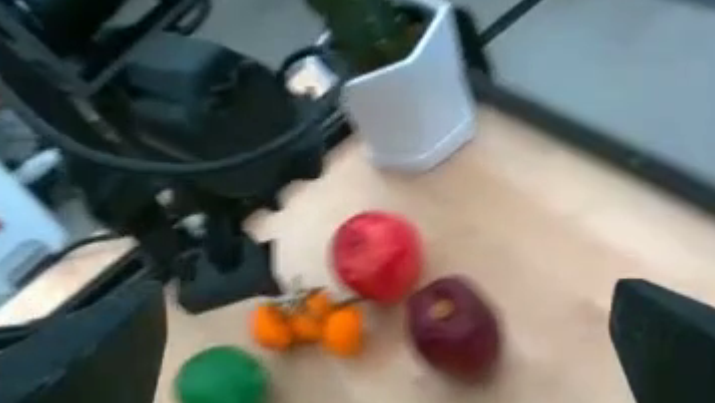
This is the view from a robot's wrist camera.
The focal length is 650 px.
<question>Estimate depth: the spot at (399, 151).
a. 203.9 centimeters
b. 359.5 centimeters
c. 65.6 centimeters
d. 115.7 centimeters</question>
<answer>c. 65.6 centimeters</answer>
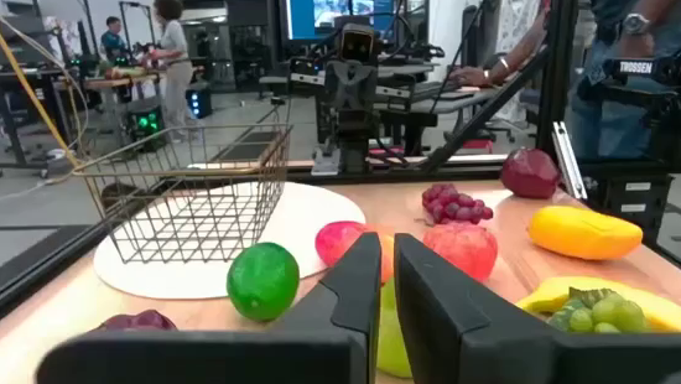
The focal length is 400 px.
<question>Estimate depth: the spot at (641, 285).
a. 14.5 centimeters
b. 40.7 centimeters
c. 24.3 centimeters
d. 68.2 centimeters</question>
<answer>b. 40.7 centimeters</answer>
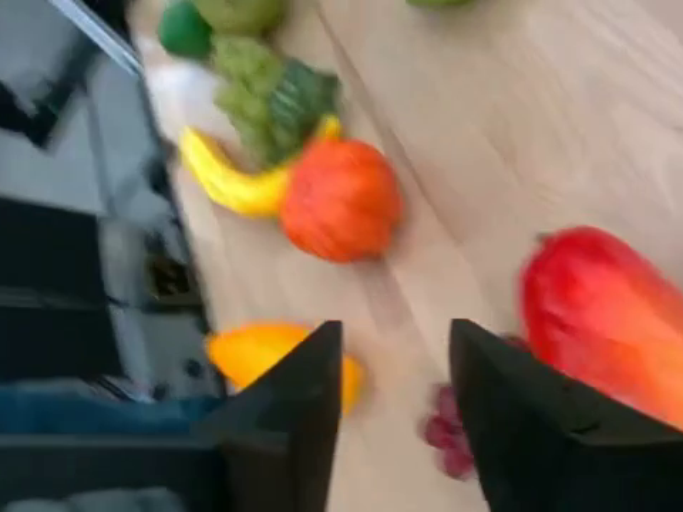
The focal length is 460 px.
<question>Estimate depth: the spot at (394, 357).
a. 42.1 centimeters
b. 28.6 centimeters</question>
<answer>b. 28.6 centimeters</answer>
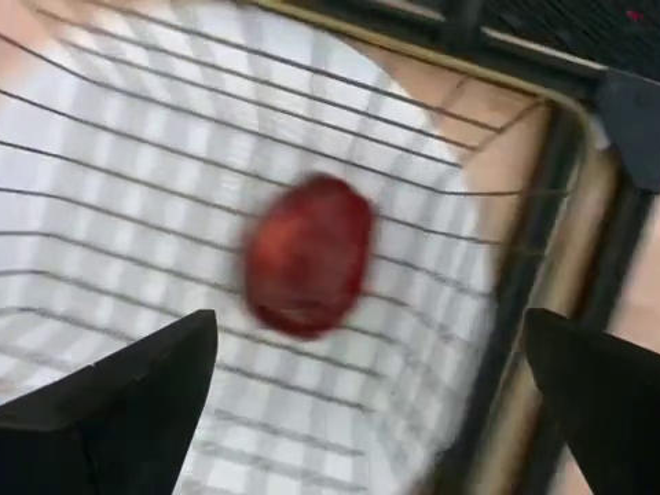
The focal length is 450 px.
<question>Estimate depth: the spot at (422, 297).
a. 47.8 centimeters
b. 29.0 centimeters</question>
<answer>b. 29.0 centimeters</answer>
